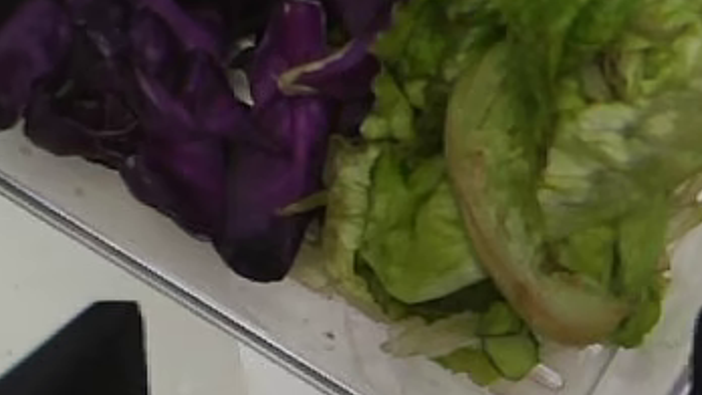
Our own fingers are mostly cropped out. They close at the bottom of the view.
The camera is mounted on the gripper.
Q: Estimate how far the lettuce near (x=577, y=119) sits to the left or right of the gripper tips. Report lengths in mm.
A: 34 mm right
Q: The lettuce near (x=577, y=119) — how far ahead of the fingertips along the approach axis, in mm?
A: 95 mm
